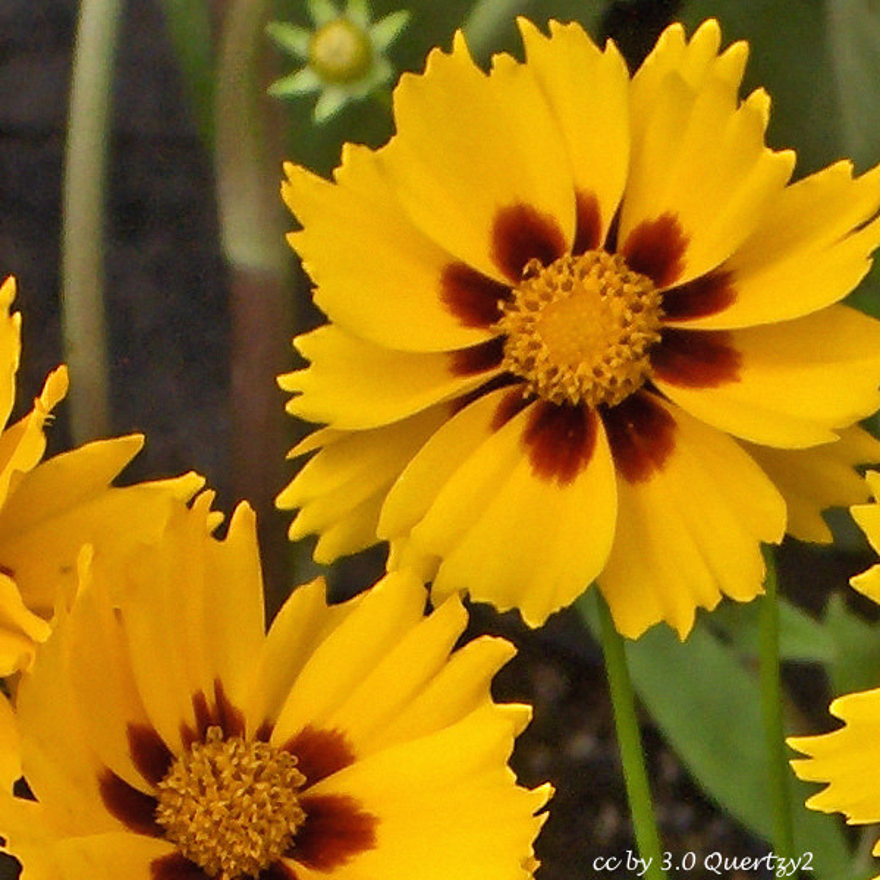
measured depth of the green stem at pixel 775,713 = 19 cm.
the yellow petal at pixel 55,753 camera range = 17 cm.
the surface at 327,672 z distance from camera = 19 cm.
farther target (the surface at 203,90, the flower center disc at pixel 581,329) = The surface at 203,90.
true distance the surface at 333,399 to the yellow petal at pixel 55,753 = 3 cm.
the surface at 690,53 z-depth = 18 cm.
the surface at 333,399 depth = 18 cm.
